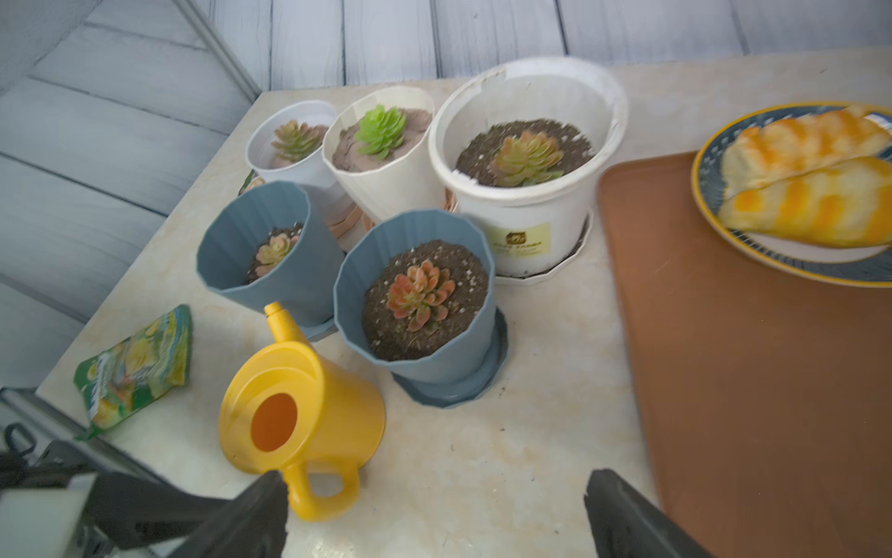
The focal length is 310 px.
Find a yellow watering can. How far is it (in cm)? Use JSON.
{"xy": [302, 415], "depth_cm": 23.3}
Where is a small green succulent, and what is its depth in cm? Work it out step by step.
Pixel: (382, 124)
Opposite edges: (373, 154), (388, 110)
Size in pixels = sqrt((388 - 373)^2 + (154 - 110)^2) = 46 px
Actual size ≈ 4.7 cm
Distance = focal length * actual size / size in pixels = 310 * 4.7 / 46 = 31.7 cm
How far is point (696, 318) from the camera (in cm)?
29.1
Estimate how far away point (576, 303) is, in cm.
33.0
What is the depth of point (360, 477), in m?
0.319
